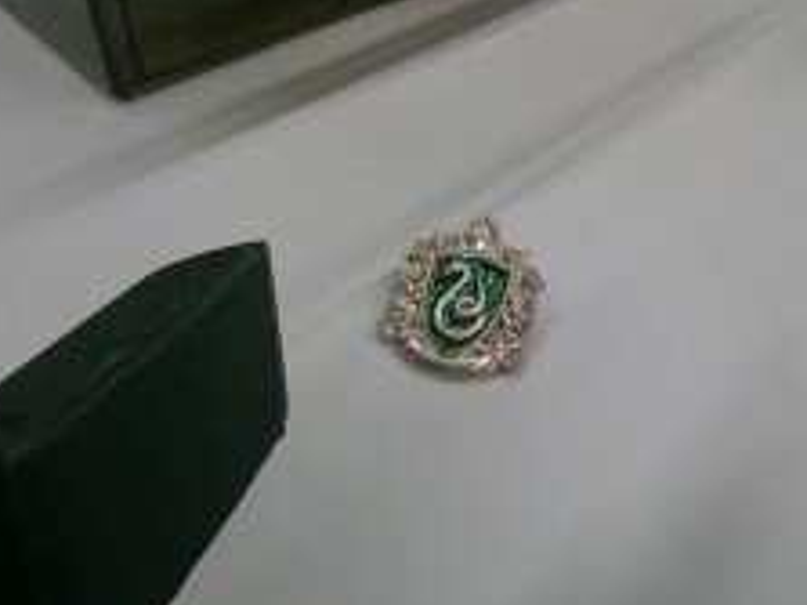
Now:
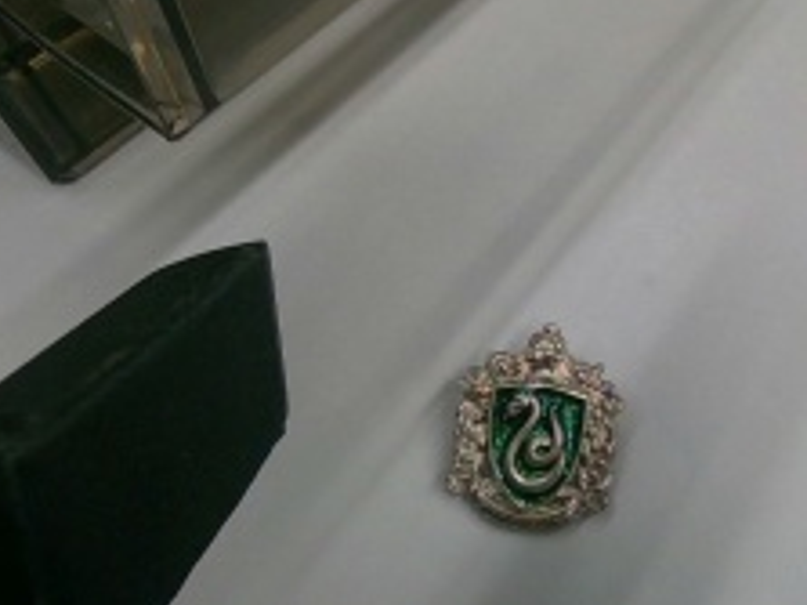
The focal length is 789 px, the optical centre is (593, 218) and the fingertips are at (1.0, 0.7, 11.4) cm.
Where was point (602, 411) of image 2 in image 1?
[524, 285]
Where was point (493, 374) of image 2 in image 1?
[436, 247]
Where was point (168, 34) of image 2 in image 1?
out of view
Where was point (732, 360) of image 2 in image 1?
[650, 287]
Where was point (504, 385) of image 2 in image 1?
[443, 255]
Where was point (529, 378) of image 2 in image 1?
[464, 250]
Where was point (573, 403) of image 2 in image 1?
[499, 274]
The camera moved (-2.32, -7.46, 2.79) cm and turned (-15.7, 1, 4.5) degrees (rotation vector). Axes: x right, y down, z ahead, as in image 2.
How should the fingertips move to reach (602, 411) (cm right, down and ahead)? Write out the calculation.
Same point in image 1: (524, 285)
Lens distortion: small
With the camera's turn undone = (524, 285) rotated by (15.7, -1, -4.5) degrees = (506, 73)
Disparity in y = 73 - 411 = -338 px
Pixels from centre = 73 - 218 = -145 px
Depth = (focal length * move down - pixels from centre * move ahead) / disparity = (789 * (-7.46) - (-145) * 2.79) / (-338) = (-5885.94 - (-404.55)) / (-338) = -5481.39 / (-338) = 16.2 cm
Right of the camera = (x - centre x) * depth / focal length = (602 - 593) * 16.2 / 789 = 0.2 cm
Down from the camera = (y - centre y) * depth / focal length = (411 - 218) * 16.2 / 789 = 4.0 cm
Offset = (right, down, depth) - fingertips = (0.2, 4.0, 16.2) - (1.0, 0.7, 11.4) = (-0.8, 3.3, 4.8) cm
Would closing now pinch that exact spot? no
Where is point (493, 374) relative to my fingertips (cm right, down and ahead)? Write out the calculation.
Same point in image 1: (436, 247)
Lens distortion: small
With the camera's turn undone = (436, 247) rotated by (15.7, -1, -4.5) degrees = (411, 41)
Disparity in y = 41 - 374 = -333 px
Pixels from centre = 41 - 218 = -177 px
Depth = (focal length * move down - pixels from centre * move ahead) / disparity = (789 * (-7.46) - (-177) * 2.79) / (-333) = (-5885.94 - (-493.83)) / (-333) = -5392.11 / (-333) = 16.2 cm
Right of the camera = (x - centre x) * depth / focal length = (493 - 593) * 16.2 / 789 = -2.1 cm
Down from the camera = (y - centre y) * depth / focal length = (374 - 218) * 16.2 / 789 = 3.2 cm
Offset = (right, down, depth) - fingertips = (-2.1, 3.2, 16.2) - (1.0, 0.7, 11.4) = (-3.1, 2.5, 4.8) cm
Would closing now pinch that exact spot? no
